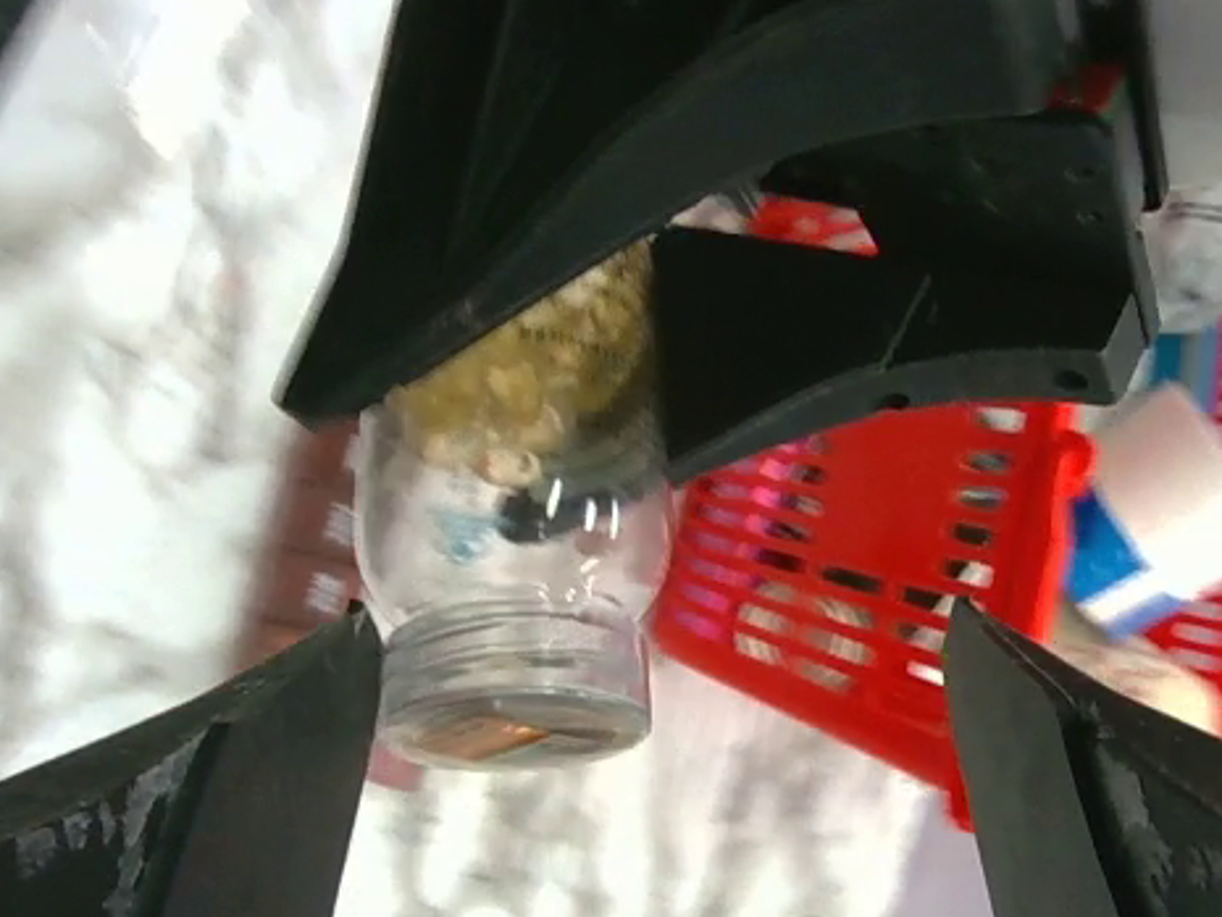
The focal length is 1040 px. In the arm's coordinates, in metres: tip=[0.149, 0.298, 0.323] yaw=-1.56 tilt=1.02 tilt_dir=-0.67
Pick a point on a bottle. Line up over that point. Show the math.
Bottle: pixel (513, 508)
Going straight down, the gripper lands at: (626, 629)
Gap right in the image ≈ -0.013 m
Gap up in the image ≈ 0.019 m
Image right, in the arm's axes = (cos(yaw), sin(yaw)) = (cos(-1.56), sin(-1.56)) = (0.011, -1.000)
Image up, in the arm's axes = (-sin(yaw), cos(yaw)) = (1.000, 0.011)
Move = gap right × image right + gap up × image up = -0.013 × (0.011, -1.000) + 0.019 × (1.000, 0.011) = (0.019, 0.013) m
New position = tip + move = (0.149, 0.298) + (0.019, 0.013) = (0.168, 0.311) m
Distance to move = √(0.019² + 0.013²) = 0.023 m
Lined up before moving (within 0.02 m)? 0.023 ≥ 0.02, so no
